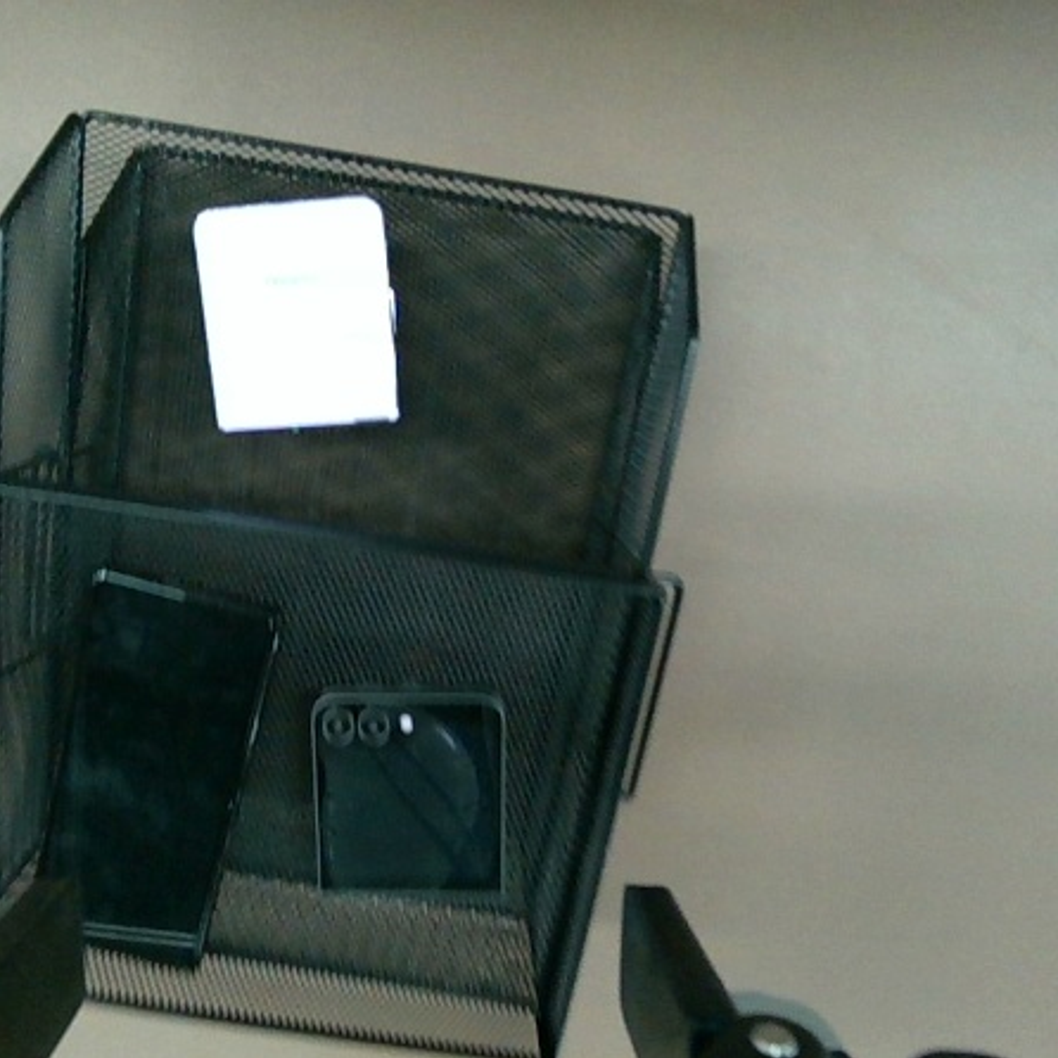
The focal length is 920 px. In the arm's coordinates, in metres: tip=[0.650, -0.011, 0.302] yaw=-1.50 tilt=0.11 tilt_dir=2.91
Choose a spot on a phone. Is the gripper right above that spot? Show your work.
Phone: pixel (174, 663)
Where the gripper would land: (413, 558)
Error right in the image ≈ -0.120 m
Error up in the image ≈ -0.050 m
Image right, in the arm's axes = (cos(yaw), sin(yaw)) = (cos(-1.50), sin(-1.50)) = (0.071, -0.997)
Image up, in the arm's axes = (-sin(yaw), cos(yaw)) = (0.997, 0.071)
Move = error right * image right + error up * image up = -0.120 * (0.071, -0.997) + (-0.050) * (0.997, 0.071) = (-0.058, 0.116) m
Goal = tip + move = (0.650, -0.011) + (-0.058, 0.116) = (0.592, 0.105) m
Distance to move = sqrt((-0.058)^2 + 0.116^2) = 0.130 m
Lined up (within 0.02 m)? 0.130 >= 0.02, so no
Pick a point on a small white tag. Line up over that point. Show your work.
Small white tag: pixel (297, 290)
Where the gripper would land: (413, 558)
Error right in the image ≈ -0.042 m
Error up in the image ≈ 0.125 m
Image right, in the arm's axes = (cos(yaw), sin(yaw)) = (cos(-1.50), sin(-1.50)) = (0.071, -0.997)
Image up, in the arm's axes = (-sin(yaw), cos(yaw)) = (0.997, 0.071)
Move = error right * image right + error up * image up = -0.042 * (0.071, -0.997) + 0.125 * (0.997, 0.071) = (0.122, 0.051) m
Goal = tip + move = (0.650, -0.011) + (0.122, 0.051) = (0.772, 0.040) m
Distance to move = sqrt(0.122^2 + 0.051^2) = 0.132 m
Lined up before the move (within 0.02 m)? 0.132 >= 0.02, so no
